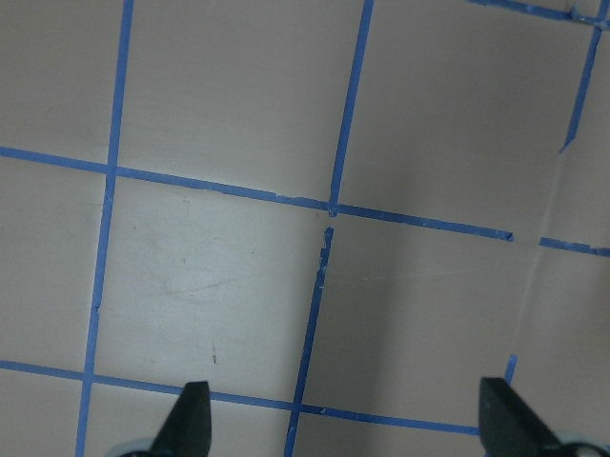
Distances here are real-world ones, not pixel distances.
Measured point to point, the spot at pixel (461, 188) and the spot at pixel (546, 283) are 0.149 metres apart.
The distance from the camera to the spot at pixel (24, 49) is 0.446 metres.
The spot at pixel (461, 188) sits 0.482 metres from the camera.
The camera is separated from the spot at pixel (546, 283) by 0.501 metres.
